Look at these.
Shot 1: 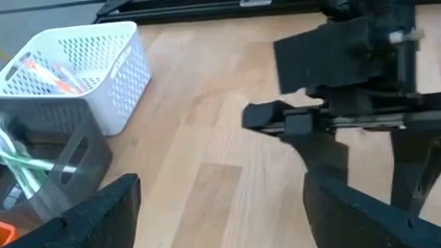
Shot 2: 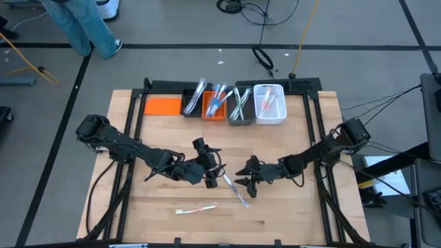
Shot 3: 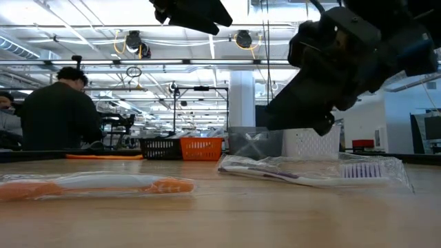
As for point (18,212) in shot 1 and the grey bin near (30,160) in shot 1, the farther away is the grey bin near (30,160) in shot 1.
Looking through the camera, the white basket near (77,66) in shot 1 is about 541 mm away.
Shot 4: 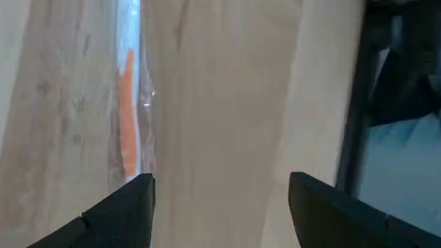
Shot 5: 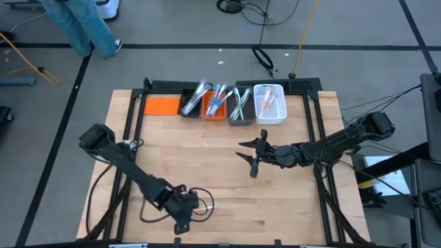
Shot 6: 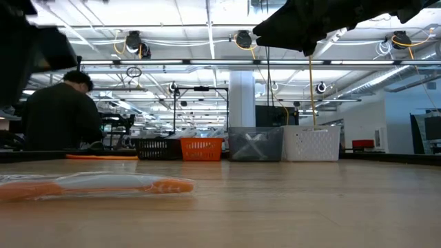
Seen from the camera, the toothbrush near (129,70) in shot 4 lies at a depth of 169 mm.
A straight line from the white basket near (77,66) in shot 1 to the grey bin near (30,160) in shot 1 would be 213 mm long.
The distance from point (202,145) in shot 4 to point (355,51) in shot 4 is 123 mm.
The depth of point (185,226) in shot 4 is 183 mm.
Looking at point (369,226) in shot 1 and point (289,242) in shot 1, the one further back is point (289,242) in shot 1.
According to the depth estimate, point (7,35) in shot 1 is 2857 mm from the camera.
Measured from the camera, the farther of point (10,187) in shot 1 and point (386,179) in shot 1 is point (10,187) in shot 1.
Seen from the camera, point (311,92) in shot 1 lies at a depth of 231 mm.
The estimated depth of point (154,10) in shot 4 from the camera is 174 mm.
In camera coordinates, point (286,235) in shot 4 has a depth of 210 mm.
